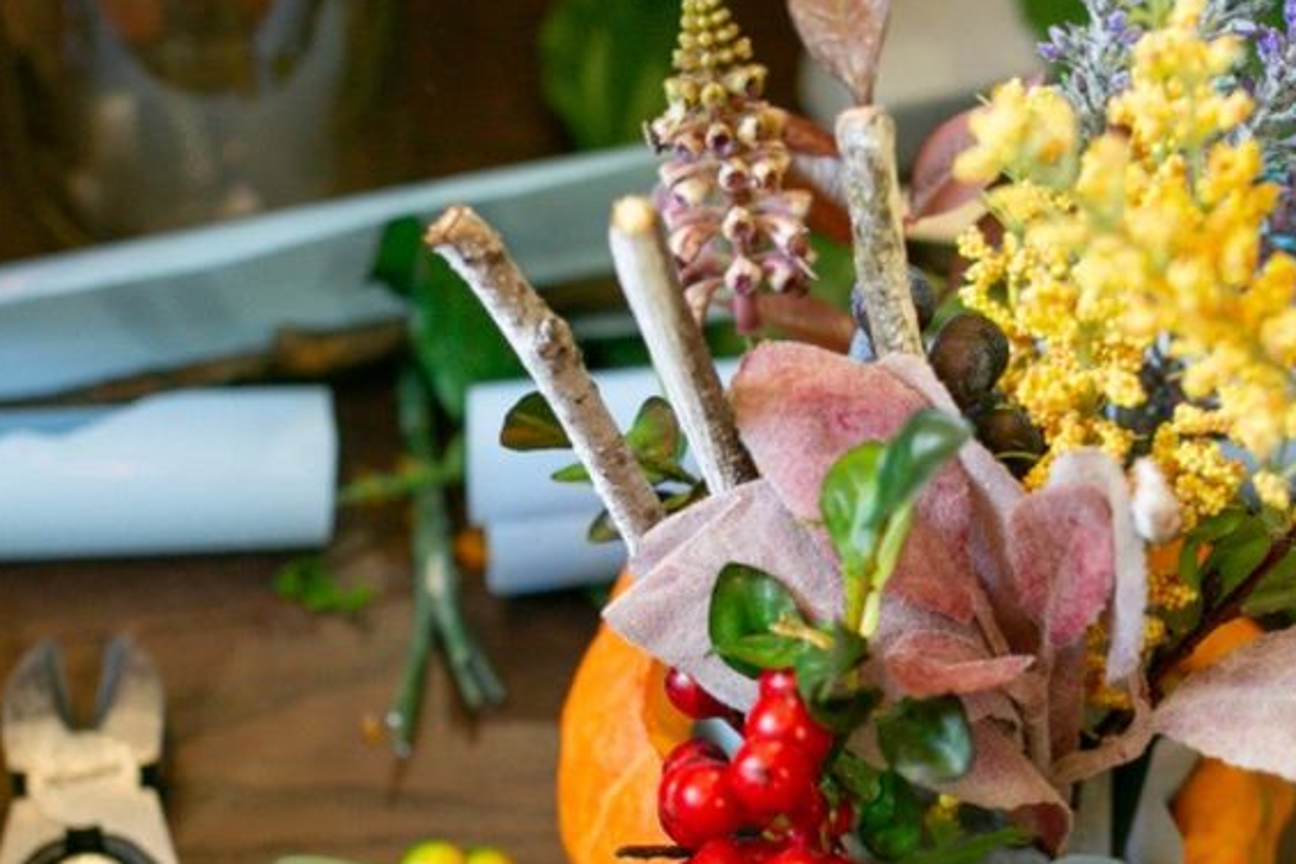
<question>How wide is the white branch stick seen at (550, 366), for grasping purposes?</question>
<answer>0.8 centimetres.</answer>
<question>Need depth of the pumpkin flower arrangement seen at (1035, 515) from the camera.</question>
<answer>59.9 centimetres.</answer>
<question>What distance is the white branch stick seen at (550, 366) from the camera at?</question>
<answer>59.3 centimetres.</answer>
